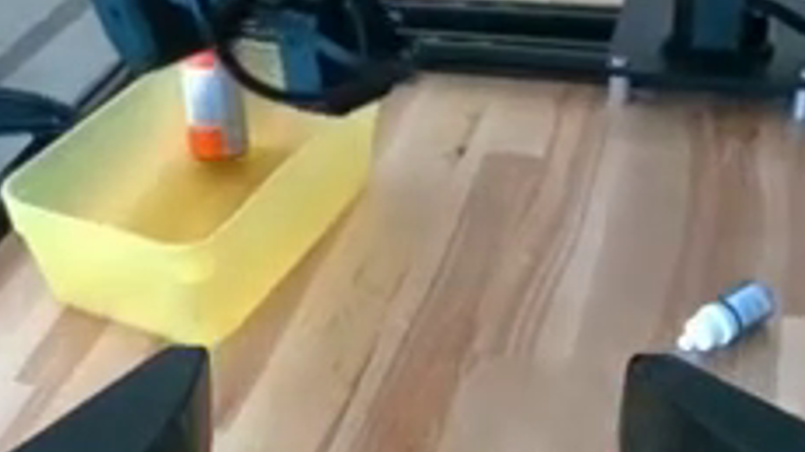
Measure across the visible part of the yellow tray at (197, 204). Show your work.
Real size ≈ 15.9 cm
Edge pixels: (19, 170), (324, 235)
Size in pixels = sqrt((324 - 19)^2 + (235 - 170)^2) = 312 px
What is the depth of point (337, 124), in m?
0.586
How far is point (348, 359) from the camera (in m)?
0.532
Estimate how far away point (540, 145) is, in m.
0.668
